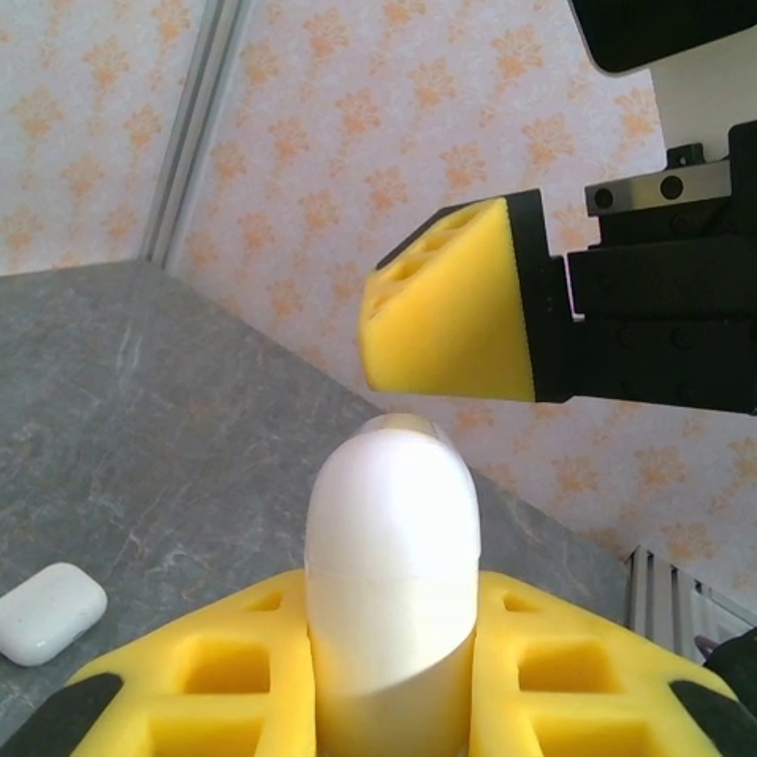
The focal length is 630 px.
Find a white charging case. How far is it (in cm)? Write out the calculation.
Location: (45, 615)
Edges: (19, 585), (69, 644)
Apparent size = √((69 − 19)² + (644 − 585)²) = 77 px
Actual size ≈ 4.4 cm
Distance from the camera = focal length × actual size / apparent size = 630 × 4.4 / 77 = 36.0 cm
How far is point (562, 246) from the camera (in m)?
0.67
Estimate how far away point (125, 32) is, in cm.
65.1
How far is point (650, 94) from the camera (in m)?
0.60
